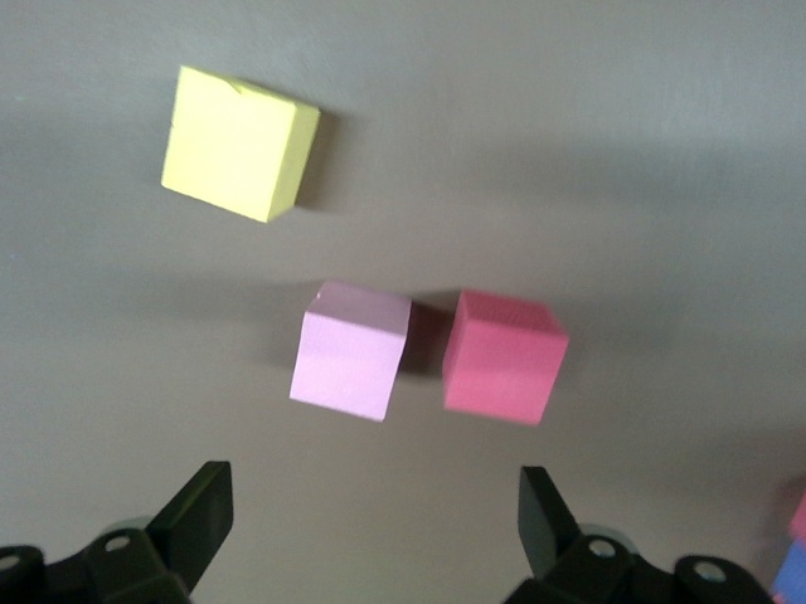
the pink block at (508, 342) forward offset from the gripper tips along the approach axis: 12.2 centimetres.
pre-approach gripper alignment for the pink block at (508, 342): 6.9 centimetres to the right, 3.1 centimetres up.
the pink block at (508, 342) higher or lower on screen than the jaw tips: Higher.
